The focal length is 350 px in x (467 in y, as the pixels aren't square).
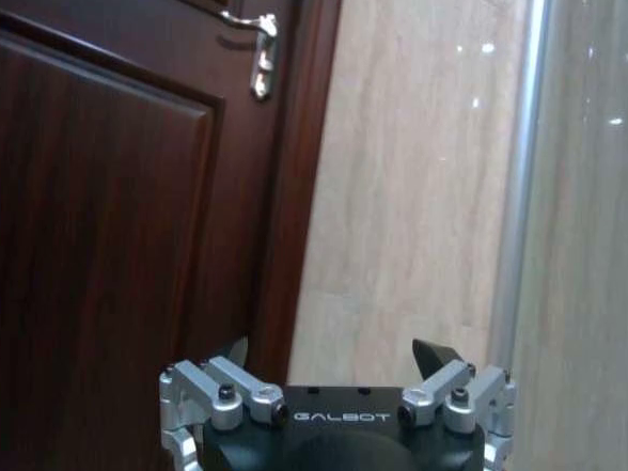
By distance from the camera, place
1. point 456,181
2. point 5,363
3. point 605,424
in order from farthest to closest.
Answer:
point 605,424 → point 456,181 → point 5,363

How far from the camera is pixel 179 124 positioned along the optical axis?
730 mm

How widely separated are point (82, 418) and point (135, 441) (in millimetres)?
105

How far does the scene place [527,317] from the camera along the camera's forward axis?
83.0 cm

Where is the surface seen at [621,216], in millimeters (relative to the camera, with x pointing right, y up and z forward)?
(906, 43, 1007)

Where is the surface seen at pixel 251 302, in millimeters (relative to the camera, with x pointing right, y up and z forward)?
(-130, -107, 730)

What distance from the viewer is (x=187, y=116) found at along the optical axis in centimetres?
73.4

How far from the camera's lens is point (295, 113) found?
0.693m

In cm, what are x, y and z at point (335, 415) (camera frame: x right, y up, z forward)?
(0.8, -5.0, 12.8)

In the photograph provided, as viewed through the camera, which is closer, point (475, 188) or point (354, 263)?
point (354, 263)

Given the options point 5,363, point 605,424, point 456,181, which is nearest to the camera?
point 5,363

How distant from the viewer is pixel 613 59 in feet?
3.290

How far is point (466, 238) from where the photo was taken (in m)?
0.823

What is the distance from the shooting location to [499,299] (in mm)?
833

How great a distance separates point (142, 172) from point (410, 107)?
59.0 cm

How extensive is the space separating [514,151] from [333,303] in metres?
0.560

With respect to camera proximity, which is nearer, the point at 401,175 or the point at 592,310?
the point at 401,175

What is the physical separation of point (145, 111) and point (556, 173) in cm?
100.0

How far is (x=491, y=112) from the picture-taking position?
2.819ft

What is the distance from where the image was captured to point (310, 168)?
26.93 inches

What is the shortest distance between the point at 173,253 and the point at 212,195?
0.398 feet

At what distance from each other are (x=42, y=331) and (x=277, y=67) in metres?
0.621

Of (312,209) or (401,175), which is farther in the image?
(401,175)
